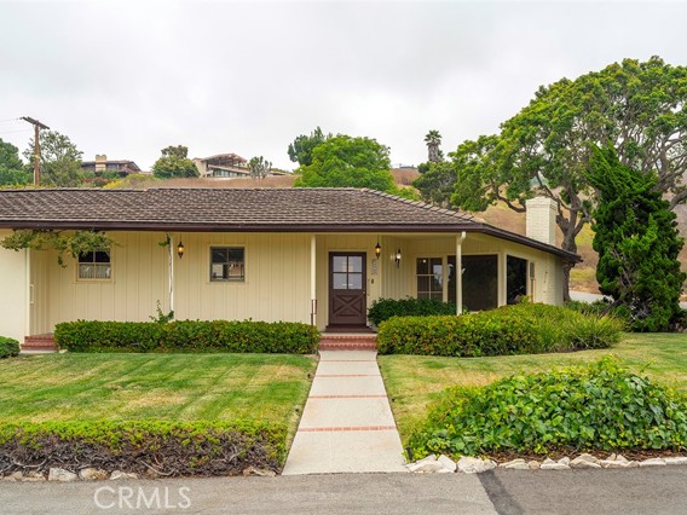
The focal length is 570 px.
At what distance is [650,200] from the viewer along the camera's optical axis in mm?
16207

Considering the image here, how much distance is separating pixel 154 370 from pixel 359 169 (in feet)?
114

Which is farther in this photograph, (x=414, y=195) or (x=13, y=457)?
(x=414, y=195)

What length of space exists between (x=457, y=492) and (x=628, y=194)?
1402 cm

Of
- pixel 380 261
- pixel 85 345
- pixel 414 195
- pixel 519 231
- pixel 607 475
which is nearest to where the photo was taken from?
pixel 607 475

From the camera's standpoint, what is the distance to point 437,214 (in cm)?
1375

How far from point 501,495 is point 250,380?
17.1ft

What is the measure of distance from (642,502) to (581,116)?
23.6 m

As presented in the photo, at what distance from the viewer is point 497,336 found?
1150 centimetres

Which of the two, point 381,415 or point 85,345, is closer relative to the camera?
point 381,415

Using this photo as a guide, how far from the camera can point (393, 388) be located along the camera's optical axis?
28.0 feet

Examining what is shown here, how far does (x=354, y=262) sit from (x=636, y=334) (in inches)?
316

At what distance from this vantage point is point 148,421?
5.69 m

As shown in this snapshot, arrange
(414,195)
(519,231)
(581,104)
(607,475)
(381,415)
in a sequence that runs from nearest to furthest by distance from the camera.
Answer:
1. (607,475)
2. (381,415)
3. (581,104)
4. (414,195)
5. (519,231)

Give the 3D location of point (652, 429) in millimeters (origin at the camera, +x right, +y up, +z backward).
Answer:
(2990, -1668, -5471)

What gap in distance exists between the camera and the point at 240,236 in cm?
1423

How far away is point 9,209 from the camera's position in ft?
45.5

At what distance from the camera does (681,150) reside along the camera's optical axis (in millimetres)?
23863

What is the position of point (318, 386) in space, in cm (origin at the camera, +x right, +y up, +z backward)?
(-39, -205, -906)

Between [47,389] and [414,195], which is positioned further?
[414,195]

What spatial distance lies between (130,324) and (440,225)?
7246 mm

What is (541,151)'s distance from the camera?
1029 inches

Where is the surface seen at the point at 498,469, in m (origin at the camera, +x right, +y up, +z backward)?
(1.41, -1.92, -5.12)
